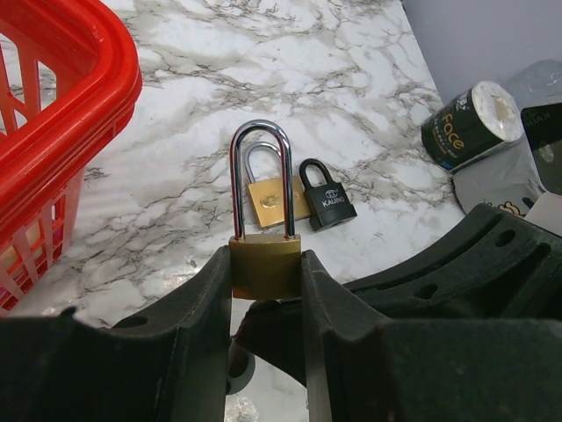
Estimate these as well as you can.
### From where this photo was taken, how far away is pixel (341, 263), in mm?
414

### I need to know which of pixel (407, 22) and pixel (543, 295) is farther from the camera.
pixel (407, 22)

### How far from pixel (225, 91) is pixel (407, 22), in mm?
436

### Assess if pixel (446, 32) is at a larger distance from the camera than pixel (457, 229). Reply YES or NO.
YES.

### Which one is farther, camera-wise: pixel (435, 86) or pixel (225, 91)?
pixel (435, 86)

